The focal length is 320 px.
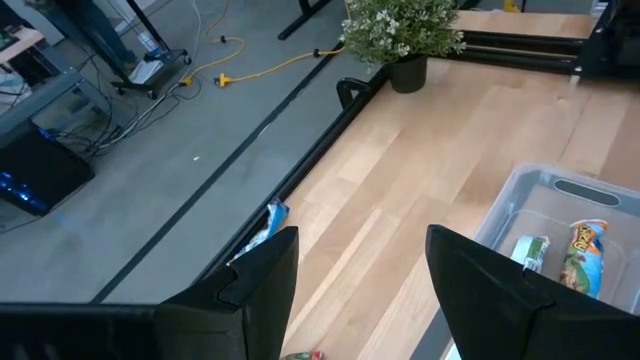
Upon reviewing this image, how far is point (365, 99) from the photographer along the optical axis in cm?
65.0

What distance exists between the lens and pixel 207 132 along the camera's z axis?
7.770ft

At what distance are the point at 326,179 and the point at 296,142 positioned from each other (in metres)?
1.46

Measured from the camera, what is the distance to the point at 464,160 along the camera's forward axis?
0.50 m

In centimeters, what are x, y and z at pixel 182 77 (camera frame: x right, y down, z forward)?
(-135.6, -102.1, 310.6)

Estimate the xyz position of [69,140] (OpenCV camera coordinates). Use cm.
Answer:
(-225.4, -38.1, 284.7)

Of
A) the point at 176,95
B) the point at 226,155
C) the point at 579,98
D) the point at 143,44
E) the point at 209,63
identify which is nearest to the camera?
the point at 579,98

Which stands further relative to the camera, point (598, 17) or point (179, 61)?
point (179, 61)

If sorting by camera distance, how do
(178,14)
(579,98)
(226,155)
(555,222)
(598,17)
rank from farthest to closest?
(178,14)
(226,155)
(598,17)
(579,98)
(555,222)

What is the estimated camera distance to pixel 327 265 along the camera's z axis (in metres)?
0.46

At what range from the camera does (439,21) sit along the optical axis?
18.84 inches

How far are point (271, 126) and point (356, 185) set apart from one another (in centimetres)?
173.0

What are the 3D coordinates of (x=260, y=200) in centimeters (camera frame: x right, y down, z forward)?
(-34.0, 9.3, 176.1)

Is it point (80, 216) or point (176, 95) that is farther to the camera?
point (176, 95)

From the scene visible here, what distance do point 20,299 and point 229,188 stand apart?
1.30m

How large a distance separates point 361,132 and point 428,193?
0.18 meters

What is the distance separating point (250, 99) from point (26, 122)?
1.57m

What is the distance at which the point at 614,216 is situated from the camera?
1.269ft

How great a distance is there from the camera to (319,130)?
1999 mm

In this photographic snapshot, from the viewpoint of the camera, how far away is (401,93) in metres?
0.64

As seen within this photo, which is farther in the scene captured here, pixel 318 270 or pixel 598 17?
pixel 598 17

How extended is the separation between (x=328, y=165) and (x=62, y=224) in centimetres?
236.2

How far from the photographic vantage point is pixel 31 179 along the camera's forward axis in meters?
2.14
